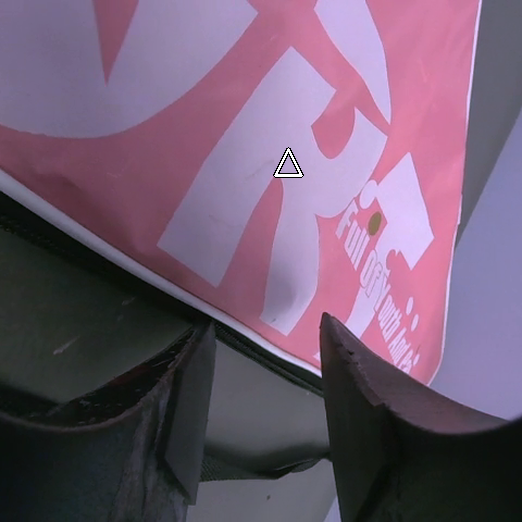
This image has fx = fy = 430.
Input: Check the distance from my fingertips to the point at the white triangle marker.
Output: 5.5 cm.
